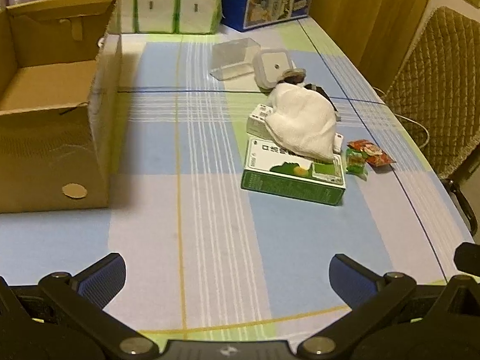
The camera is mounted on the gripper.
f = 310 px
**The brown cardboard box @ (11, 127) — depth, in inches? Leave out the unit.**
8.0

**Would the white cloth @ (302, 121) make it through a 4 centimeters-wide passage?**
nope

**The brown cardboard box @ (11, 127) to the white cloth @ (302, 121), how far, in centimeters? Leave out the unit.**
29.5

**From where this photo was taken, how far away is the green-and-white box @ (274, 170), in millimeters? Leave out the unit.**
333

